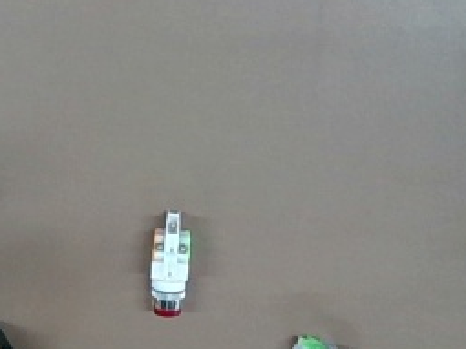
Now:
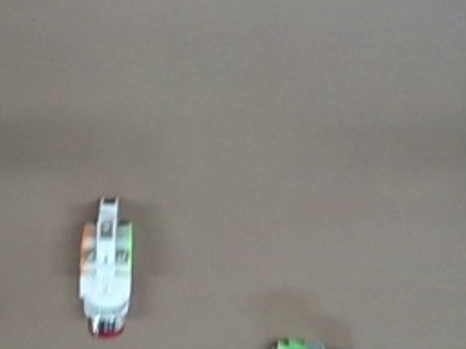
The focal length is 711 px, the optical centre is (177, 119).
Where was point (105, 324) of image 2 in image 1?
[166, 304]
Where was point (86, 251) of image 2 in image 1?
[157, 244]
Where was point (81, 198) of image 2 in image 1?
[153, 210]
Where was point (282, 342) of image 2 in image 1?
[301, 336]
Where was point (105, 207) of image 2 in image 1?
[171, 214]
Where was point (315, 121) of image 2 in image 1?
[325, 157]
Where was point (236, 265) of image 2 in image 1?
[267, 270]
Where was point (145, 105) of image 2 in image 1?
[203, 140]
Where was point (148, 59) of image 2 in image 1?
[207, 107]
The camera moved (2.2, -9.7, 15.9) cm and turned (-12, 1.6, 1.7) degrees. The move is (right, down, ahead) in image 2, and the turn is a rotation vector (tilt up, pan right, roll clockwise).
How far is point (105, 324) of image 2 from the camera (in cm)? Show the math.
Same point in image 1: (166, 304)
Lens distortion: small
Without the rotation = (166, 304) rotated by (12, -1.6, -1.7) degrees = (150, 152)
Parallax in y = 152 - 324 = -172 px
Pixels from centre = 152 - 119 = 33 px
Depth = (focal length * move down - pixels from centre * move ahead) / parallax = (711 * (-9.7) - 33 * 15.9) / (-172) = (-6896.7 - 524.7) / (-172) = -7421.4 / (-172) = 43.1 cm
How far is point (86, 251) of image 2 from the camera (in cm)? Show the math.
Same point in image 1: (157, 244)
Lens distortion: small
Without the rotation = (157, 244) rotated by (12, -1.6, -1.7) degrees = (139, 95)
Parallax in y = 95 - 251 = -156 px
Pixels from centre = 95 - 119 = -24 px
Depth = (focal length * move down - pixels from centre * move ahead) / parallax = (711 * (-9.7) - (-24) * 15.9) / (-156) = (-6896.7 - (-381.6)) / (-156) = -6515.1 / (-156) = 41.8 cm
